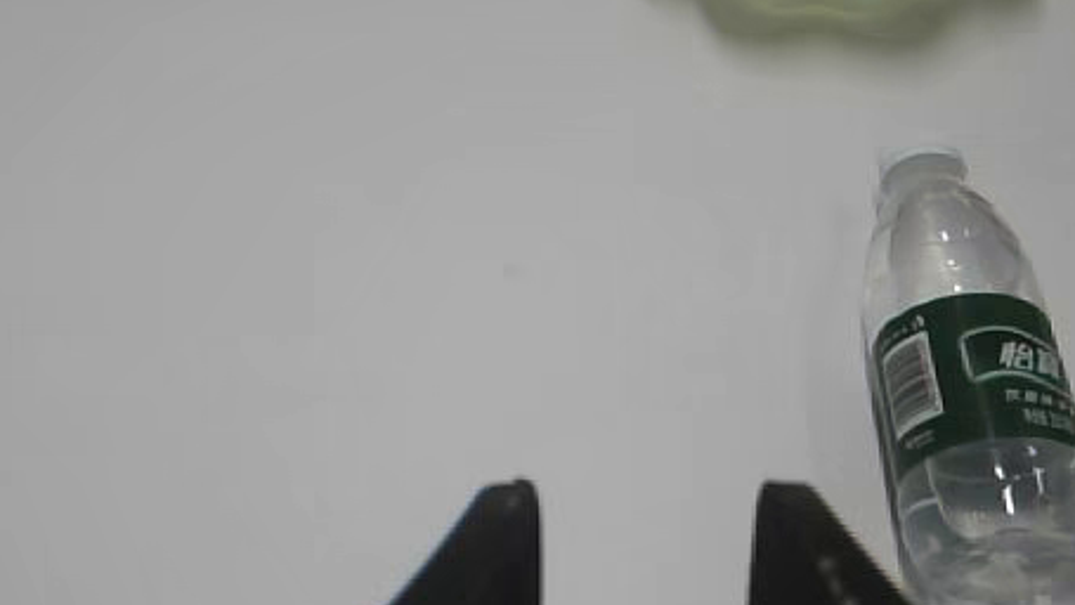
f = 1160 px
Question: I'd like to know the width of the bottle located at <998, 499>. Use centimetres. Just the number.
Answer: 5.9

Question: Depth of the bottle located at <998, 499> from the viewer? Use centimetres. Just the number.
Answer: 34.0

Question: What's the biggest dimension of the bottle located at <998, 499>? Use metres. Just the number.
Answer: 0.164

